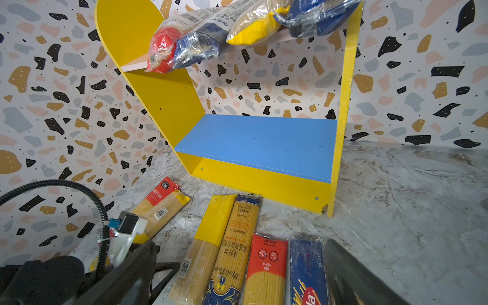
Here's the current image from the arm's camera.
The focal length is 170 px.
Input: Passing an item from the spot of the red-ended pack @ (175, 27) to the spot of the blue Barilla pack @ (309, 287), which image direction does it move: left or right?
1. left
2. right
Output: 2
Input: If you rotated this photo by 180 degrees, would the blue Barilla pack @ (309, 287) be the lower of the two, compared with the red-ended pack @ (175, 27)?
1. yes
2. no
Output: 2
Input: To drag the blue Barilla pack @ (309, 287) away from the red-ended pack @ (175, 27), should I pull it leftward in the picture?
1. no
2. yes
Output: 1
